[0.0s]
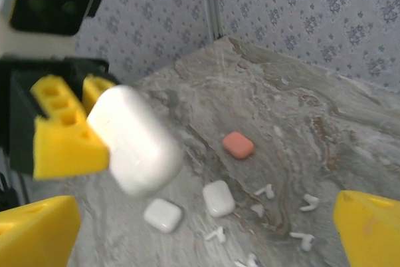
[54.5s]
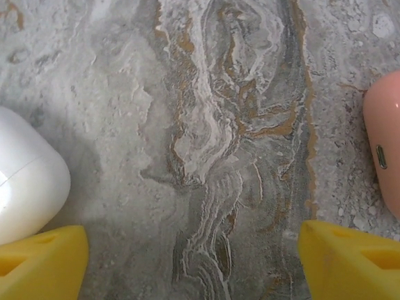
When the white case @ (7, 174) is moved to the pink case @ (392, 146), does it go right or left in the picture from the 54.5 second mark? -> Right.
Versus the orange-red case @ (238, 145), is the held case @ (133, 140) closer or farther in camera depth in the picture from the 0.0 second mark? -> Closer.
